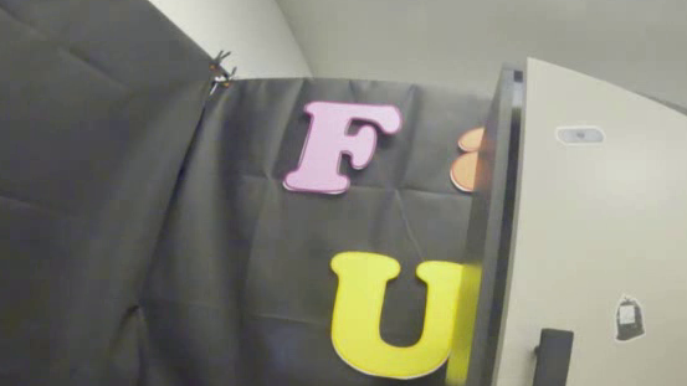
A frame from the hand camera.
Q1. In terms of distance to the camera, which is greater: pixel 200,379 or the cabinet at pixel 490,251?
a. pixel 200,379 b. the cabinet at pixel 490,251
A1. a. pixel 200,379

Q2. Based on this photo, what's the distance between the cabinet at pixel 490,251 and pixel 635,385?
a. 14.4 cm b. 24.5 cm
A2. b. 24.5 cm

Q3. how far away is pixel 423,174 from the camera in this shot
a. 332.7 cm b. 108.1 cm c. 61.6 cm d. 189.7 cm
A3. b. 108.1 cm

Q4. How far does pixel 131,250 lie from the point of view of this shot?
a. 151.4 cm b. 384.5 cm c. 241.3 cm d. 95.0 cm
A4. d. 95.0 cm

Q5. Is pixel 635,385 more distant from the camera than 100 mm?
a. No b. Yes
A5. b. Yes

